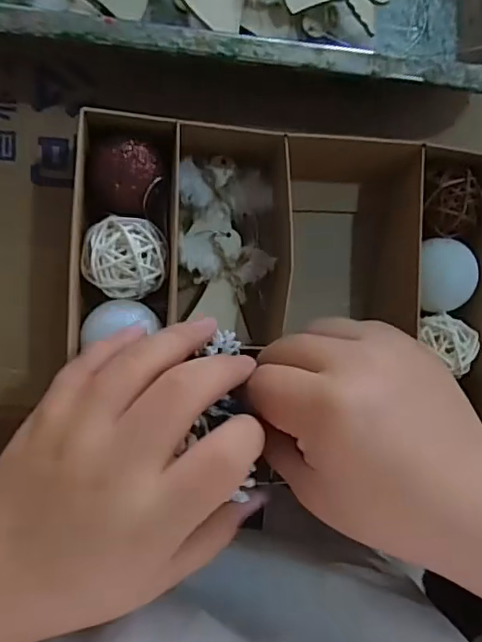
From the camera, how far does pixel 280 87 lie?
30.5cm

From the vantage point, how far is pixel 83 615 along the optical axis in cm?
20.6

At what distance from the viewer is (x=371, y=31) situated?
11.43 inches

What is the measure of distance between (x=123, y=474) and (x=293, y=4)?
24.6 centimetres

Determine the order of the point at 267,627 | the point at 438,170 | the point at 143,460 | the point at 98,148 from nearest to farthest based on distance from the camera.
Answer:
the point at 143,460 → the point at 267,627 → the point at 98,148 → the point at 438,170

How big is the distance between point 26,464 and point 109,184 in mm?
129

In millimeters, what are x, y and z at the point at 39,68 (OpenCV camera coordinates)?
(-101, -127, 284)

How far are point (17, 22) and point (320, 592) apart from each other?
28.5 centimetres

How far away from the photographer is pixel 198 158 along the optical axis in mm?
283

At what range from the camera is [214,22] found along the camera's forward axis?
10.96 inches

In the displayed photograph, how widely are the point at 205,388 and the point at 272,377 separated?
29 millimetres

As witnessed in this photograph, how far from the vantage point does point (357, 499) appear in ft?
0.661

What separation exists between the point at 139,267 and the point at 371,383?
0.379 feet

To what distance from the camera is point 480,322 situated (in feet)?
0.916

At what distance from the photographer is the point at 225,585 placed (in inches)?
9.85

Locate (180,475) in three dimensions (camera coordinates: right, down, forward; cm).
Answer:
(-2.1, 5.4, 19.1)

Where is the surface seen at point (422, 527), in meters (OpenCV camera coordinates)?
(0.069, 0.078, 0.203)

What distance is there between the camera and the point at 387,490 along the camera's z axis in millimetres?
198

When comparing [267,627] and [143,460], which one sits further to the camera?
[267,627]

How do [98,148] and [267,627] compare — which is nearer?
[267,627]

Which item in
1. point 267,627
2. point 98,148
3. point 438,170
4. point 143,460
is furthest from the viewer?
point 438,170

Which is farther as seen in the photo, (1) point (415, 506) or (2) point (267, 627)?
(2) point (267, 627)

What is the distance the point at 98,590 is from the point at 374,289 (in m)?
0.197
